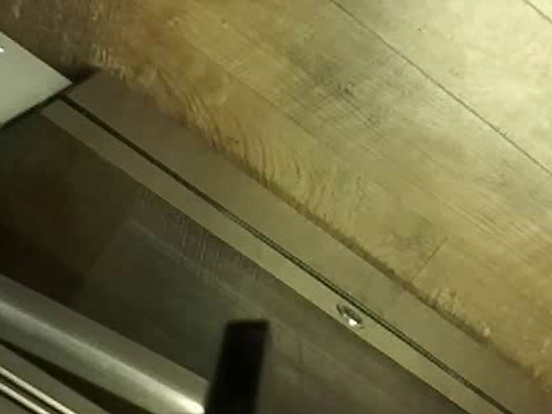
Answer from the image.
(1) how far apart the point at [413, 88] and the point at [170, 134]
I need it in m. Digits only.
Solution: 0.34
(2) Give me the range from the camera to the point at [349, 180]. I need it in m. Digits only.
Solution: 1.37
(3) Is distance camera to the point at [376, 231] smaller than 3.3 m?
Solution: Yes.
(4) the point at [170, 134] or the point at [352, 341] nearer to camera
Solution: point at [352, 341]
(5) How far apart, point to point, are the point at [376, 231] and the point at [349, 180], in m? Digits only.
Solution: 0.08
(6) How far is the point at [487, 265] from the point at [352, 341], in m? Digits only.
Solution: 0.44
